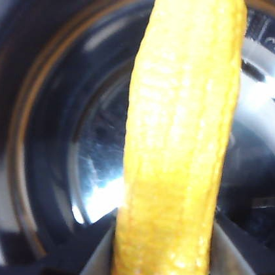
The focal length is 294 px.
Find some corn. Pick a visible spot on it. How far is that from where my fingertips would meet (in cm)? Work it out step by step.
Where the fingertips would meet: at (168, 226), depth ≈ 12.3 cm
Corn: at (177, 158), depth ≈ 9.5 cm
Forward = object depth - fingertip depth = 9.5 - 12.3 = -2.8 cm
Right of the fingertips ≈ 0.3 cm
Down from the fingertips ≈ -2.9 cm
Distance = √(forward² + right² + down²) = √((-2.8)² + 0.3² + (-2.9)²) = 4.0 cm
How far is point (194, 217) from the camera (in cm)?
9.8
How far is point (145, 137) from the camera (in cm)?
9.5
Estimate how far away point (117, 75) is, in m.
0.17
